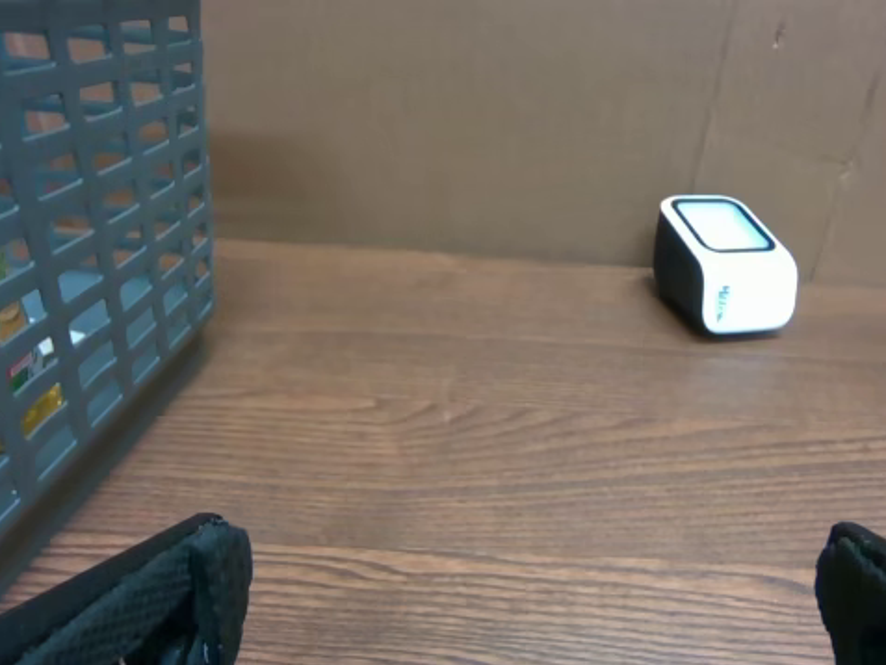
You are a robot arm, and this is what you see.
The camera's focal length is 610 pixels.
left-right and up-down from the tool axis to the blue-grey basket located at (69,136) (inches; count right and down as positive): [-7.3, -1.5]
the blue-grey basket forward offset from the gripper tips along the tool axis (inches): 7.1
